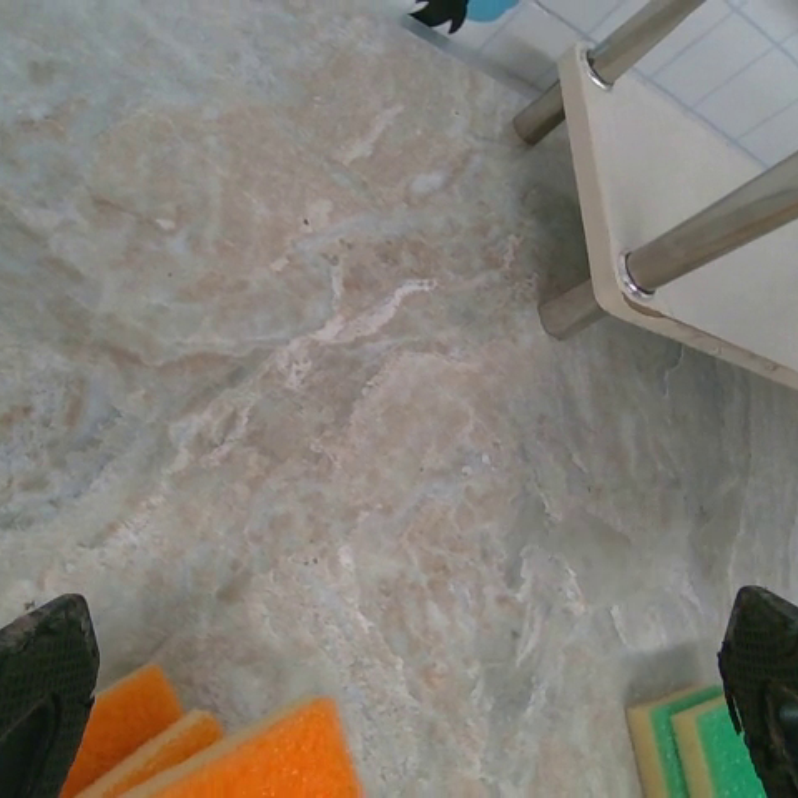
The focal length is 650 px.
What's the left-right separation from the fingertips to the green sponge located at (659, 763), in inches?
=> 5.1 inches to the right, roughly.
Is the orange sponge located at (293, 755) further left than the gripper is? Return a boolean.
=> True
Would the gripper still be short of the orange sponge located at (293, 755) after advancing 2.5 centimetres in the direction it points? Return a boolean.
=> True
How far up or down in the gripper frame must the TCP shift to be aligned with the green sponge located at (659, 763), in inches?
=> For the arm to point straight at the green sponge located at (659, 763), its up/down shift in gripper coordinates is 9.4 inches down.
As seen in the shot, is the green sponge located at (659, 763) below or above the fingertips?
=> The green sponge located at (659, 763) appears below the fingertips in the shot.
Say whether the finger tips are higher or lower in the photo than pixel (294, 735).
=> In the photo, the finger tips appear higher than pixel (294, 735).
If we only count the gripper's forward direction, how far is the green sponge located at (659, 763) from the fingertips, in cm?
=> 13.6 centimetres ahead.
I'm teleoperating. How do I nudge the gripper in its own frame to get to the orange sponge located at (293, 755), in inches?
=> Move the gripper 1.2 inches to the left, 3.8 inches down and 1.7 inches forward.
